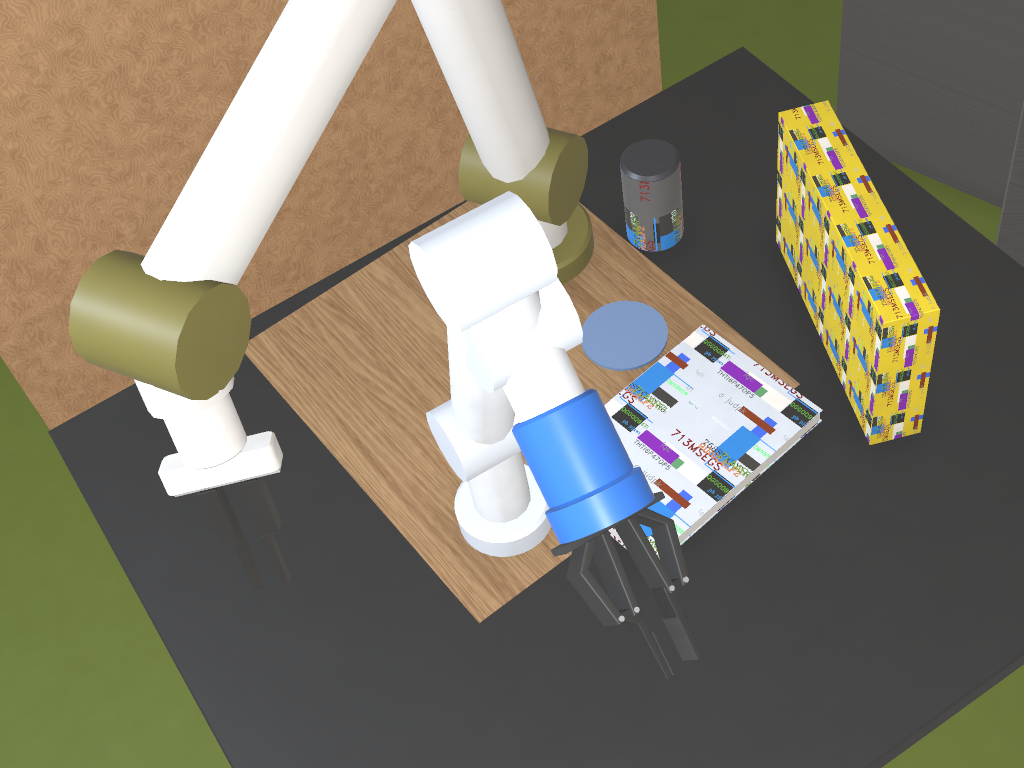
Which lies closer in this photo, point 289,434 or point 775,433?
point 775,433

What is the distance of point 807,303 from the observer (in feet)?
5.149

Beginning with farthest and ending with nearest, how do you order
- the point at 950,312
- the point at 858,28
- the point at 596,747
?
1. the point at 858,28
2. the point at 950,312
3. the point at 596,747

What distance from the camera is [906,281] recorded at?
4.365 ft

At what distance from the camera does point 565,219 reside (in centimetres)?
158.2

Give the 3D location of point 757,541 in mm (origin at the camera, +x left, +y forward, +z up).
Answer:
(-241, 1410, -155)

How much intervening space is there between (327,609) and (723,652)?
0.392 m

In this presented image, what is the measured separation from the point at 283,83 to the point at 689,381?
0.568m

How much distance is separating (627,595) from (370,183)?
982 millimetres

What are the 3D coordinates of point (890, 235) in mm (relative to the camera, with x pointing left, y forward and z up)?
(-361, 1367, 142)

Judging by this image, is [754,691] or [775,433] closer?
[754,691]

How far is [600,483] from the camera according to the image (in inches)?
42.81

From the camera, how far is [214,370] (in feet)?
3.904

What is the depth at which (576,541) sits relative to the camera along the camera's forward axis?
109.7cm

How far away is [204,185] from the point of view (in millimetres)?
1163

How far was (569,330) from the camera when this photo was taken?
3.618ft

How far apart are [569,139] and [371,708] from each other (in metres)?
0.624
